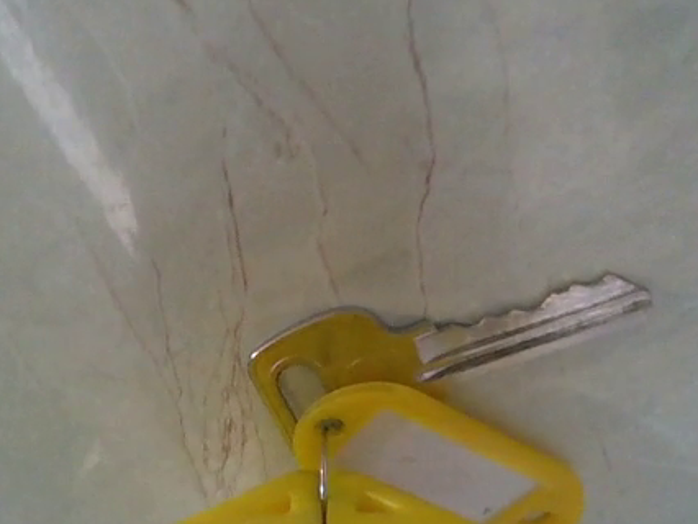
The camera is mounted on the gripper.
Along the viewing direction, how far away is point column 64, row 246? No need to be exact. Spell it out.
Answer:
Seventy-eight millimetres.
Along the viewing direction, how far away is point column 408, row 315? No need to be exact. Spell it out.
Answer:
Eighty-five millimetres.
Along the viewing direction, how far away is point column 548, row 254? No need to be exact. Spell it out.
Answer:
Eighty-two millimetres.
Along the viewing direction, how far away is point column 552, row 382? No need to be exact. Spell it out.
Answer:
Ninety-two millimetres.
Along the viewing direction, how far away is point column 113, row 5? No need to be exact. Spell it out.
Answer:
Sixty-six millimetres.
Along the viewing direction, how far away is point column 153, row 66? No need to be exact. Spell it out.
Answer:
Sixty-nine millimetres.
